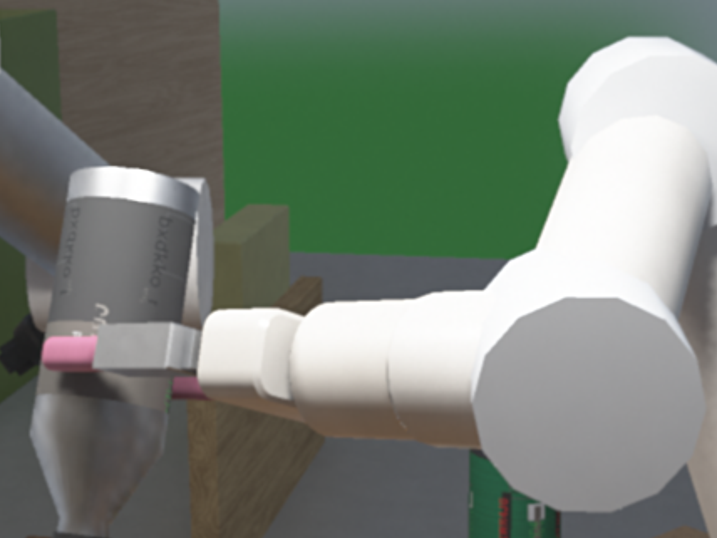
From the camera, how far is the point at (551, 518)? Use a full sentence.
Seen from the camera, the point at (551, 518) lies at a depth of 113.4 cm.
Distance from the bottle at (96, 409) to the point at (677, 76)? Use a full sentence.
The point at (677, 76) and the bottle at (96, 409) sit about 31.5 cm from each other.
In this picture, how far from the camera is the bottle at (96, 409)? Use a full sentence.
The depth of the bottle at (96, 409) is 77.1 cm.
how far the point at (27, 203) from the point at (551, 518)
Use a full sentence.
As the crow flies, the point at (27, 203) to the point at (551, 518) is 44.1 cm.
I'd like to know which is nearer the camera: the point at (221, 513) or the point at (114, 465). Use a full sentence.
Between the point at (114, 465) and the point at (221, 513), the nearer to the camera turns out to be the point at (114, 465).
